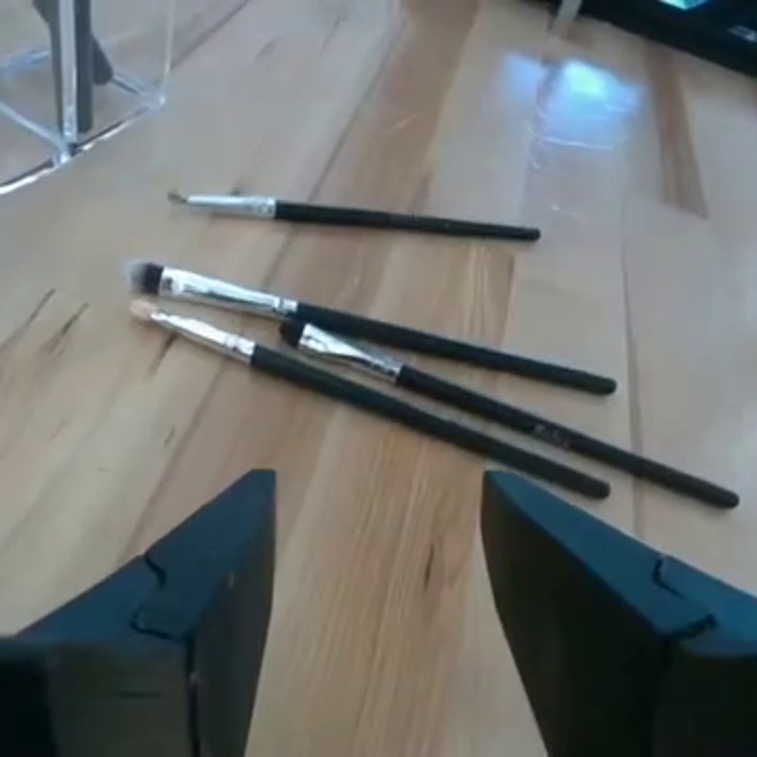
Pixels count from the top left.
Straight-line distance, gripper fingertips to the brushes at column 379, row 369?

9.1 cm

